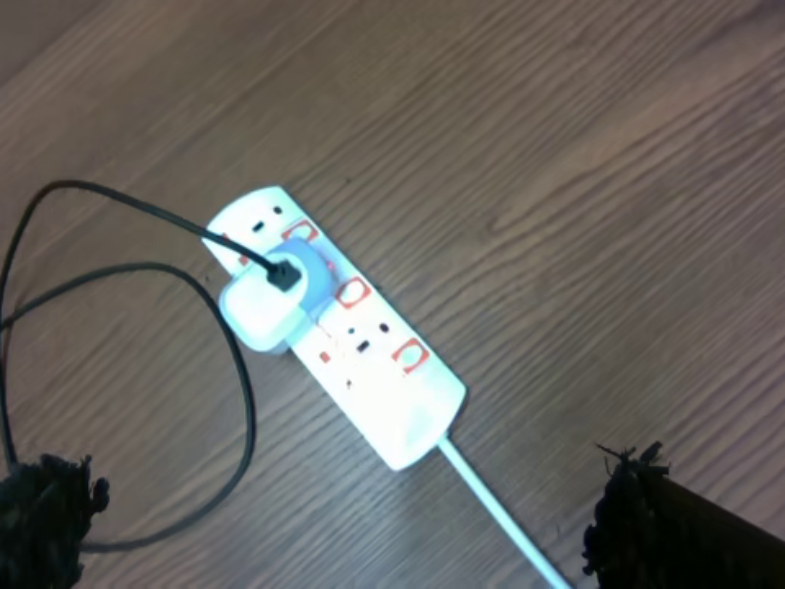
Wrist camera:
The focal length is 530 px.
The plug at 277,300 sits 22.0 centimetres from the gripper's fingertips.
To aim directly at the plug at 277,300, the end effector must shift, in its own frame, down.
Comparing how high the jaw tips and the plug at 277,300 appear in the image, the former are lower.
